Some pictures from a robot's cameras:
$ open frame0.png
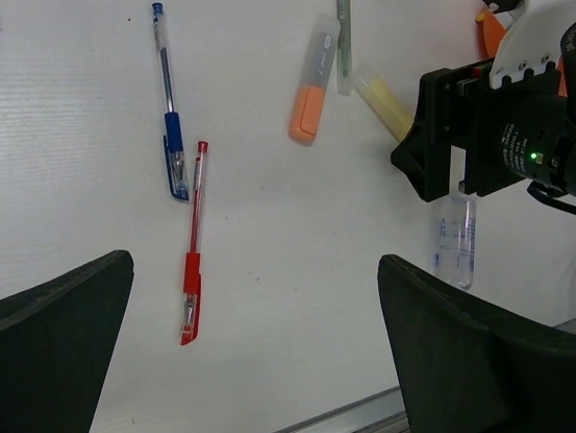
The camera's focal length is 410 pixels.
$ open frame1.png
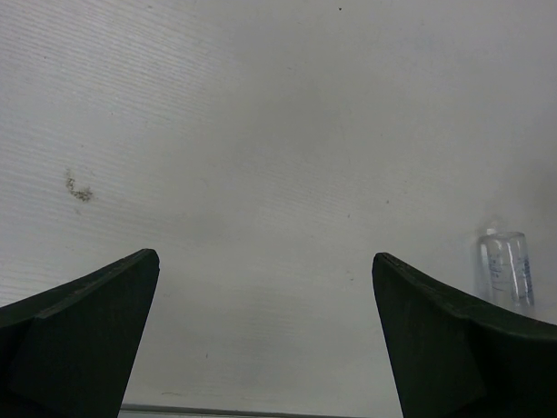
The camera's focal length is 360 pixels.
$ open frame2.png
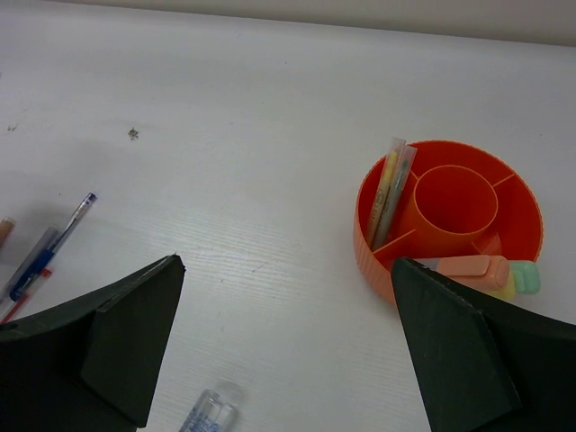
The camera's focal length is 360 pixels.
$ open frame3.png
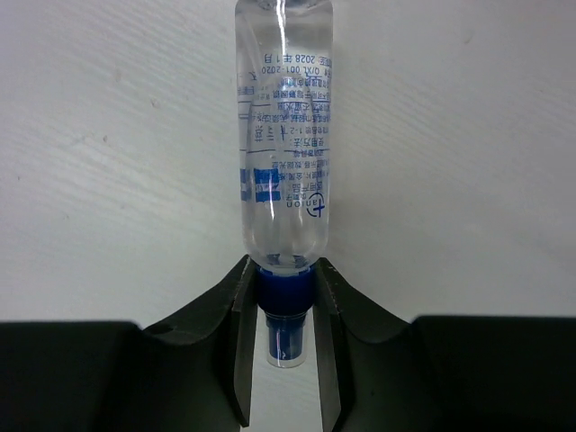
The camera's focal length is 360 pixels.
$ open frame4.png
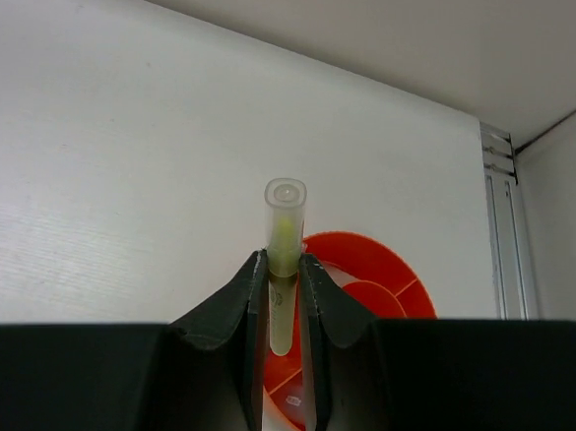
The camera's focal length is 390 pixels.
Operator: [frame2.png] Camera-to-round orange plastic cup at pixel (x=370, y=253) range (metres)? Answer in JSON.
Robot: {"answer_m": 0.281}
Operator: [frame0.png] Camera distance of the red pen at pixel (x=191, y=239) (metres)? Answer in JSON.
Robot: {"answer_m": 0.298}
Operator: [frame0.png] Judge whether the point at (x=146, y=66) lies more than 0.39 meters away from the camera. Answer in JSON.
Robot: {"answer": false}
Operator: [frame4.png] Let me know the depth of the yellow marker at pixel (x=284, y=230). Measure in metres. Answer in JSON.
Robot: {"answer_m": 0.132}
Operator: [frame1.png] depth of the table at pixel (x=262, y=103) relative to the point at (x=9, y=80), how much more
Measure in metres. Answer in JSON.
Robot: {"answer_m": 0.053}
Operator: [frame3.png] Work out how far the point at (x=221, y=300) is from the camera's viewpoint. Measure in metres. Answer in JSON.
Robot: {"answer_m": 0.095}
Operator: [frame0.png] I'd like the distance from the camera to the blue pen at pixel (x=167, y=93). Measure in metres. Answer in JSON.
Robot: {"answer_m": 0.295}
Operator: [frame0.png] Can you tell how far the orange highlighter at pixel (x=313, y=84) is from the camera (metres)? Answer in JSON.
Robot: {"answer_m": 0.347}
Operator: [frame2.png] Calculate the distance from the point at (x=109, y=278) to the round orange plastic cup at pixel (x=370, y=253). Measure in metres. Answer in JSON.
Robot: {"answer_m": 0.290}
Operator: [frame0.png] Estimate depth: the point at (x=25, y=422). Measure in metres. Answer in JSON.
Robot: {"answer_m": 0.083}
